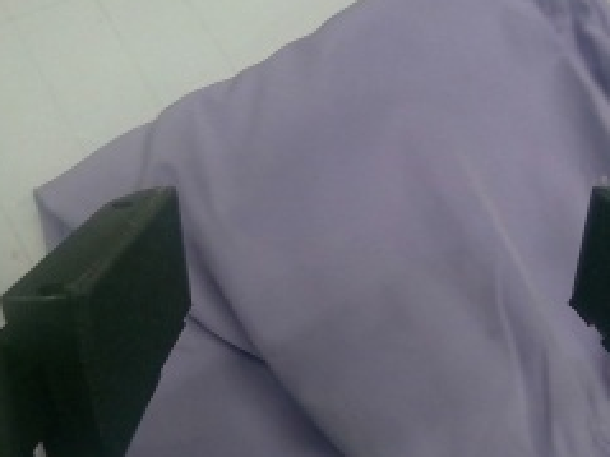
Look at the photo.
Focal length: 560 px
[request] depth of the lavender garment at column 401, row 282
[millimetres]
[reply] 162
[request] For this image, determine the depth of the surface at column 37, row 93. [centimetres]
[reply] 20.4
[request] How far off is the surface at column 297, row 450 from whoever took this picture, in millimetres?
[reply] 154
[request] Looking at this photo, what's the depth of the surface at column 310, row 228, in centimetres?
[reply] 16.9
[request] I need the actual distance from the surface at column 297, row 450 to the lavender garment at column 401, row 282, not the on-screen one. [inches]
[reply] 2.2
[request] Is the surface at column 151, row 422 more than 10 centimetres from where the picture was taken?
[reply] Yes.
